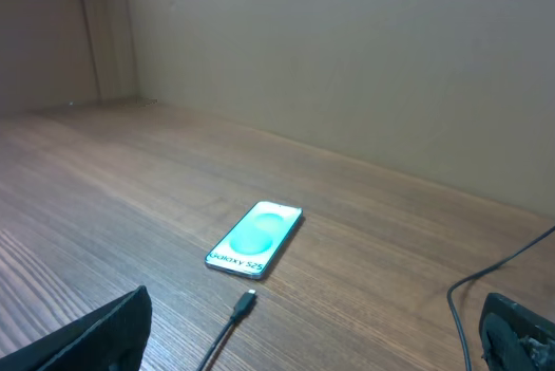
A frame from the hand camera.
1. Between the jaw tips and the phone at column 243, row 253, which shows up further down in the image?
In the image, the jaw tips appear further down.
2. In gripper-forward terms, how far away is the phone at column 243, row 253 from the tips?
Still 243 mm.
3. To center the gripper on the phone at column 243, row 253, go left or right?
My answer: left.
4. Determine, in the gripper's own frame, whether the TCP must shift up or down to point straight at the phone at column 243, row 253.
You'd move down.
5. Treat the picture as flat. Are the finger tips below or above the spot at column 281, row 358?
The finger tips appear above the spot at column 281, row 358 in the picture.
